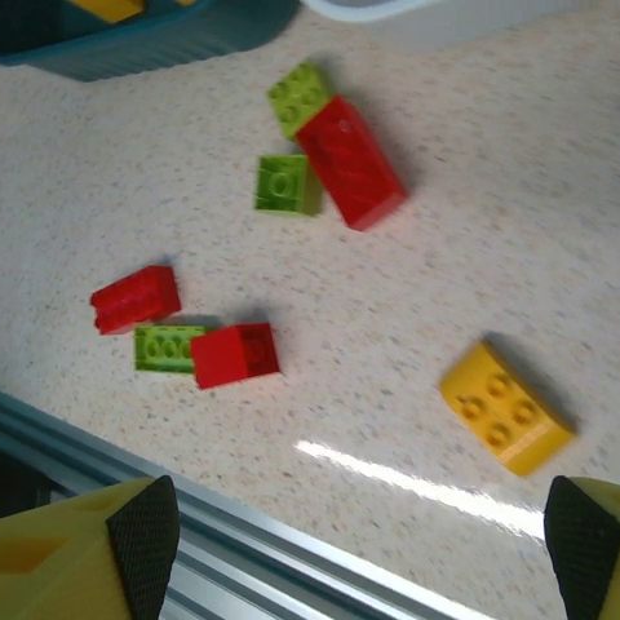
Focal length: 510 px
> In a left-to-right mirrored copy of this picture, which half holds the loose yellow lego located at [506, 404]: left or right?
left
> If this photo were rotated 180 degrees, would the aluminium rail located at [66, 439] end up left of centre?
no
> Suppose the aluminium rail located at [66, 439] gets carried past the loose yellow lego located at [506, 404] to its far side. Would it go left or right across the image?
right
